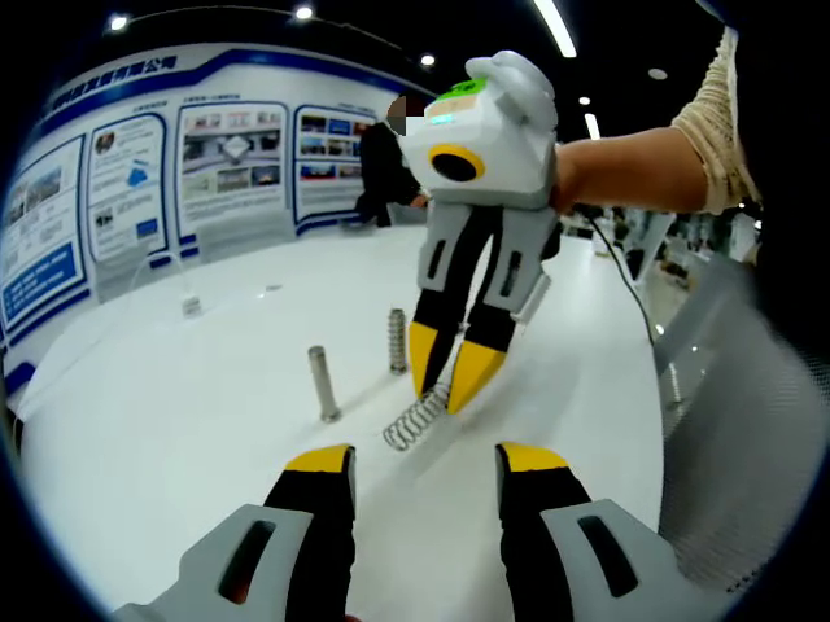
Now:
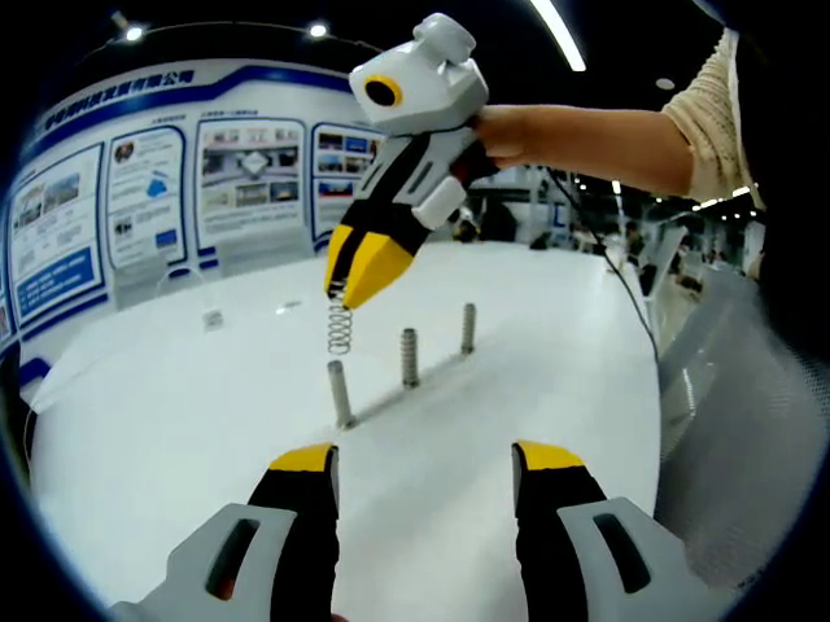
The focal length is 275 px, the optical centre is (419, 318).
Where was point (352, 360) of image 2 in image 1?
[332, 345]
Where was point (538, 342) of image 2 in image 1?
[529, 324]
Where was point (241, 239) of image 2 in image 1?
[222, 224]
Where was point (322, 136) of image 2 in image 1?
[305, 119]
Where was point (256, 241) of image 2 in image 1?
[237, 226]
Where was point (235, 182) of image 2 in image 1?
[216, 167]
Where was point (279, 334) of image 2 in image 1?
[259, 320]
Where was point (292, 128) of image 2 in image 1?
[274, 112]
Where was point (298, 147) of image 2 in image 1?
[281, 130]
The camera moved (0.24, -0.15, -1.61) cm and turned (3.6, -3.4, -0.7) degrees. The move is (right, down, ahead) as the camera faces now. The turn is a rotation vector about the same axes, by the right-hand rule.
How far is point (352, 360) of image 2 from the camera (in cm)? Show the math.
In image 1: (332, 345)
Lens distortion: small
Without the rotation = (332, 345) rotated by (-3.6, 3.4, 0.7) degrees = (349, 361)
Disparity in x = 349 − 352 = -3 px, too small to triangulate
Depth ≈ 30.8 cm
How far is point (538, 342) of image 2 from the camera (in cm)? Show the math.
In image 1: (529, 324)
Lens distortion: too large to triangulate
Depth ≈ 34.7 cm
